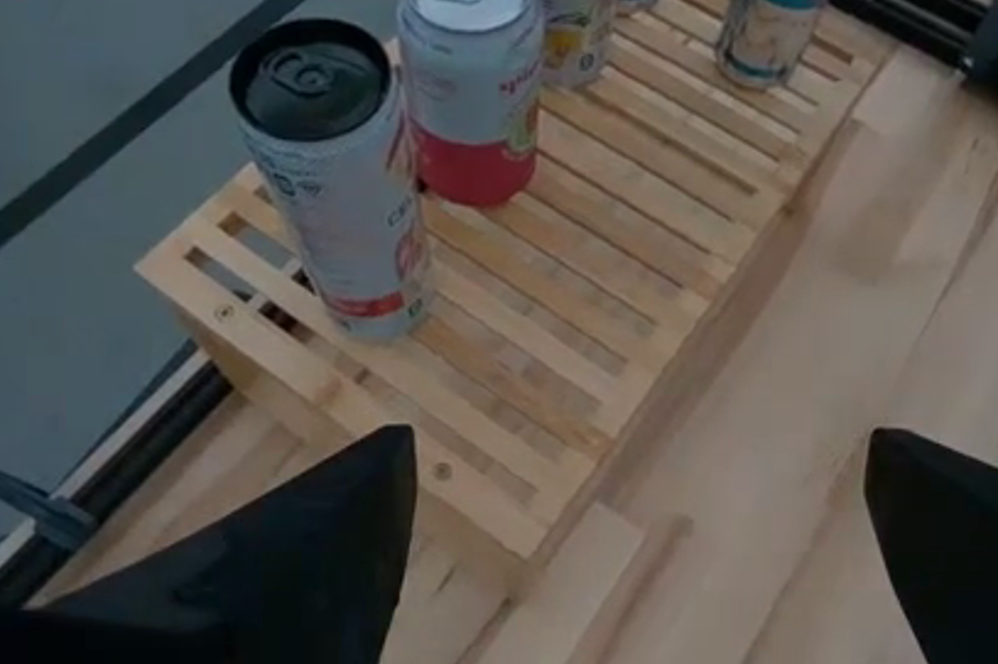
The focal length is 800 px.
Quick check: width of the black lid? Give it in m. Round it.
0.05m

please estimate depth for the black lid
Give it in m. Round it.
0.27m

